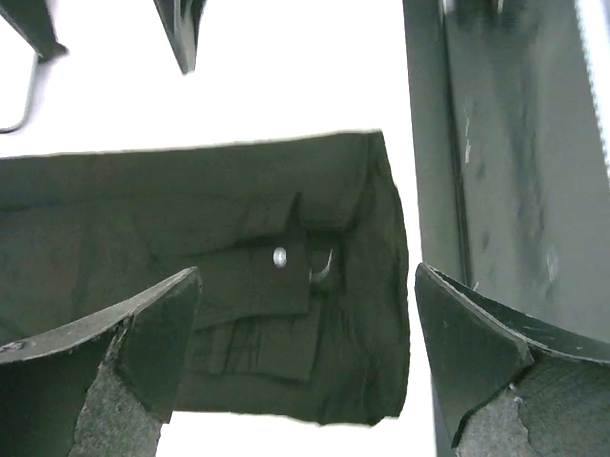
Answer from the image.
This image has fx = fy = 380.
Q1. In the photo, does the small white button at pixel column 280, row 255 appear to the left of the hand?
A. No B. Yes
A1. B

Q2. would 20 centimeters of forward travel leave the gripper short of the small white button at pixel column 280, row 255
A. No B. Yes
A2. A

